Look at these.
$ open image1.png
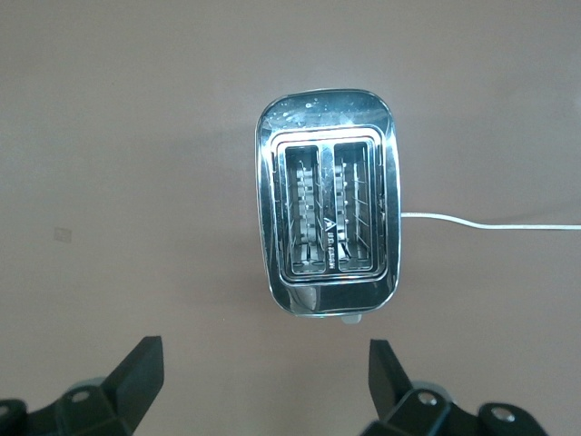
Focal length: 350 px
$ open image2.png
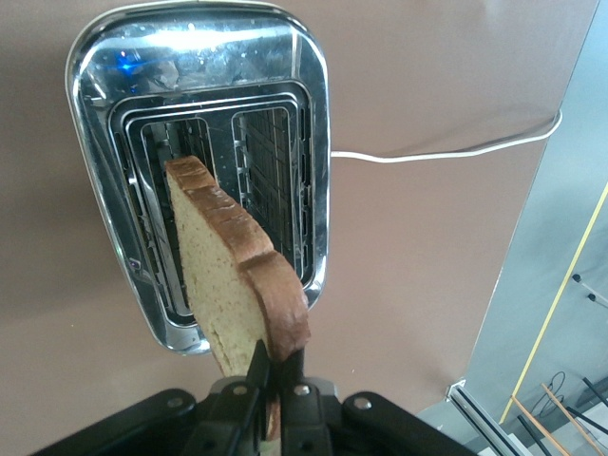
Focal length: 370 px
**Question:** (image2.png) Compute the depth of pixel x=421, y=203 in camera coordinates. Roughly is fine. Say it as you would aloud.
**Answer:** Fifty-nine centimetres.

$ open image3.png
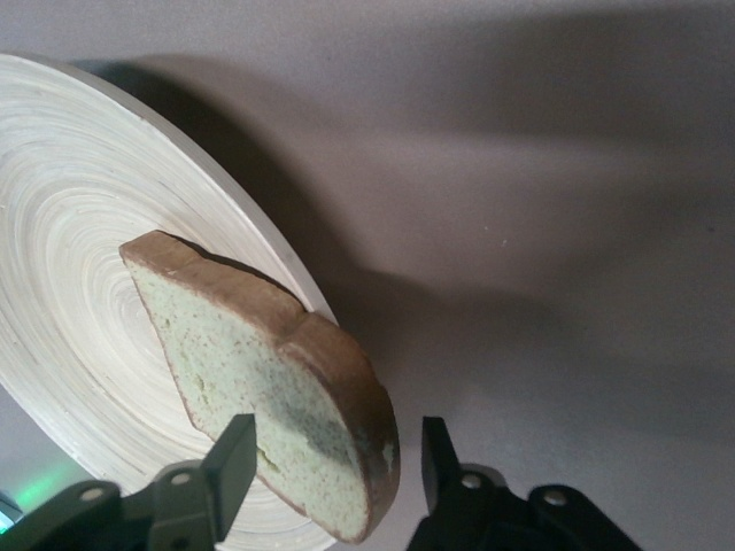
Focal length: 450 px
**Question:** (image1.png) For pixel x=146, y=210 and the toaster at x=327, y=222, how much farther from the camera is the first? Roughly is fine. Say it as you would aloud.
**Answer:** Nineteen centimetres.

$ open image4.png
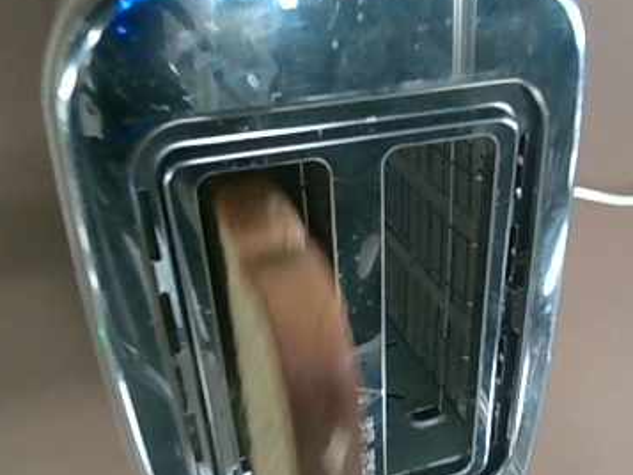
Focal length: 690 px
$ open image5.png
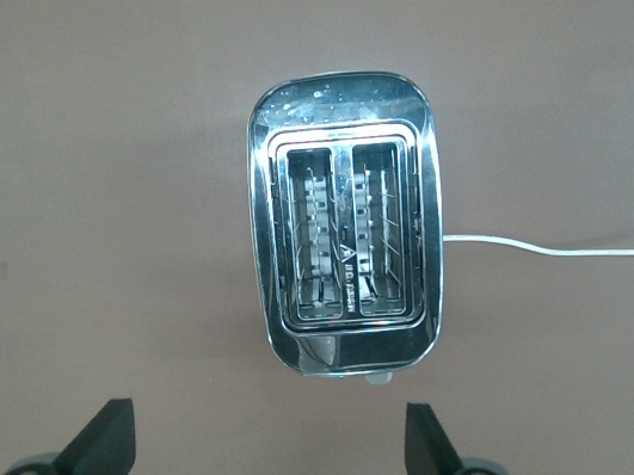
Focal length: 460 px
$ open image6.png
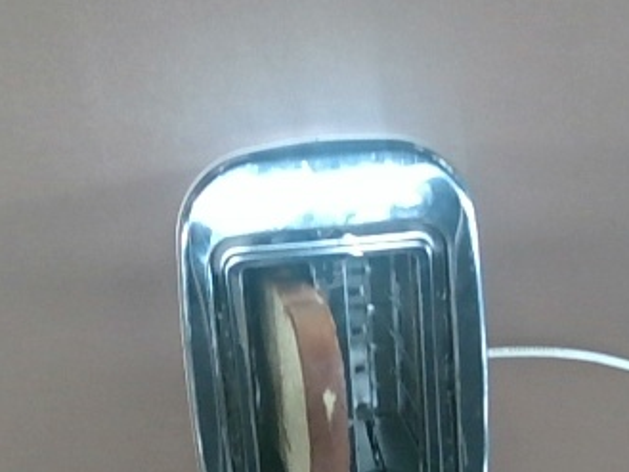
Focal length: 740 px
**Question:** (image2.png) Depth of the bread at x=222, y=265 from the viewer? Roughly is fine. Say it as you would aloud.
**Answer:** Seventeen centimetres.

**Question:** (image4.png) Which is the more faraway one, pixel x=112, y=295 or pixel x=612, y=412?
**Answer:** Pixel x=612, y=412.

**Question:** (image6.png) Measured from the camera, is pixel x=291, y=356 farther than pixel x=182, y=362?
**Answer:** Nope.

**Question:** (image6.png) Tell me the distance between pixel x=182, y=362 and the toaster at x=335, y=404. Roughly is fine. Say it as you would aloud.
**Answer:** Twenty-six centimetres.

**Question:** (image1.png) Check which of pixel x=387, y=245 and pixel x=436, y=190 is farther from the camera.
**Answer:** Pixel x=436, y=190.

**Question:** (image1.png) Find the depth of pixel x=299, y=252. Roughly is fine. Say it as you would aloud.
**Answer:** Forty-two centimetres.

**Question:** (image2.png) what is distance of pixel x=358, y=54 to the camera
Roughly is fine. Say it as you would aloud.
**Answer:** Forty-three centimetres.

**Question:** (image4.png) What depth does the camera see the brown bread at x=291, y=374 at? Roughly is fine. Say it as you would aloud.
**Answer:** Seventeen centimetres.

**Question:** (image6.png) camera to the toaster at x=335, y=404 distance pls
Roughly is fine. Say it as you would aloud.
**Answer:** Thirty-three centimetres.

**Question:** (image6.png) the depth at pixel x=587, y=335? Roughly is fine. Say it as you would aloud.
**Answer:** Fifty-seven centimetres.

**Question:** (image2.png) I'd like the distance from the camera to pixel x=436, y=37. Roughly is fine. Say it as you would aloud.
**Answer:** Forty-six centimetres.

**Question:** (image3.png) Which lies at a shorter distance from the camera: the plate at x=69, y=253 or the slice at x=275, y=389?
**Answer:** The slice.

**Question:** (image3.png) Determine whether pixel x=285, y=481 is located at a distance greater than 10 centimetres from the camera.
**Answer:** Yep.

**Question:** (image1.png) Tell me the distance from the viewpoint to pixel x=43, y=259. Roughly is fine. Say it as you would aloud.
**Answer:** Fifty-nine centimetres.

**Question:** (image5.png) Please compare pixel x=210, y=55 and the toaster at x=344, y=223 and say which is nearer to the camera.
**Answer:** The toaster at x=344, y=223.

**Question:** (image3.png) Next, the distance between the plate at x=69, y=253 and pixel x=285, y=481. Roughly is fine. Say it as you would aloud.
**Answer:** Eighteen centimetres.

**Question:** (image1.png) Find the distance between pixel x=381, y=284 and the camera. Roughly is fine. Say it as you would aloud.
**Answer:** Thirty-nine centimetres.

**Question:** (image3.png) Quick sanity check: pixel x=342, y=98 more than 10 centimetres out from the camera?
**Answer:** Yep.

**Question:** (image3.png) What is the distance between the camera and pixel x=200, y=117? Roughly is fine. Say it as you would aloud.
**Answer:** Nineteen centimetres.

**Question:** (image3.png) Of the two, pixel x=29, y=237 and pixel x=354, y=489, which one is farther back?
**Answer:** Pixel x=29, y=237.

